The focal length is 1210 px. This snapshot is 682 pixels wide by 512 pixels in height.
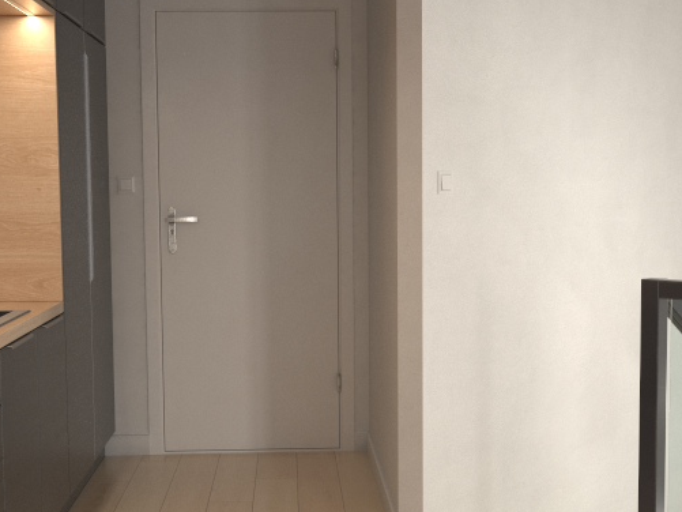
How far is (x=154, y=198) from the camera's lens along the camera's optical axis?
18.4 feet

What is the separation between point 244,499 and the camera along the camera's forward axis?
4859 mm

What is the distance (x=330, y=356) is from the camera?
5.69 m

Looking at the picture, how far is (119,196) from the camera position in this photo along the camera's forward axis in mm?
5607

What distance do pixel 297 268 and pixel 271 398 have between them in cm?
63

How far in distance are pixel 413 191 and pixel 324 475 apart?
167 cm

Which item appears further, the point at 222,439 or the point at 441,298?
the point at 222,439

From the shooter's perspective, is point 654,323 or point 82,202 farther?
point 82,202

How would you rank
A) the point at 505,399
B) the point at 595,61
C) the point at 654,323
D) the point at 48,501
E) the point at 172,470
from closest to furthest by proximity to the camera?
1. the point at 654,323
2. the point at 48,501
3. the point at 505,399
4. the point at 595,61
5. the point at 172,470

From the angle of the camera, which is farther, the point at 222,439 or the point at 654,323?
the point at 222,439

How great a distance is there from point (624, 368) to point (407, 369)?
4.51 feet

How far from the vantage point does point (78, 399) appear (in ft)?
15.4

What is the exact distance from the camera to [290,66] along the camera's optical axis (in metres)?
5.60

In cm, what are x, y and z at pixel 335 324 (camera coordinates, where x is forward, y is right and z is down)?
(569, -3, 33)

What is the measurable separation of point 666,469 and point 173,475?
2509 mm

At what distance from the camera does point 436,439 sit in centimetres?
417

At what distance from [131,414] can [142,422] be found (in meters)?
0.06

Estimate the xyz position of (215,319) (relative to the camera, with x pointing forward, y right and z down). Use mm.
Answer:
(5657, -587, 298)

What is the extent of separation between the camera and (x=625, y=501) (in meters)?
5.17

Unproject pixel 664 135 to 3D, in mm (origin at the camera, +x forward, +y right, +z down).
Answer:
(5300, 1418, -526)

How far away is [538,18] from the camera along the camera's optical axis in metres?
4.54

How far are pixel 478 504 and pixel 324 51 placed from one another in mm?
2299

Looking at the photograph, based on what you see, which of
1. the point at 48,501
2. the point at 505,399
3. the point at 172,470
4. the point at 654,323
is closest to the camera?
the point at 654,323
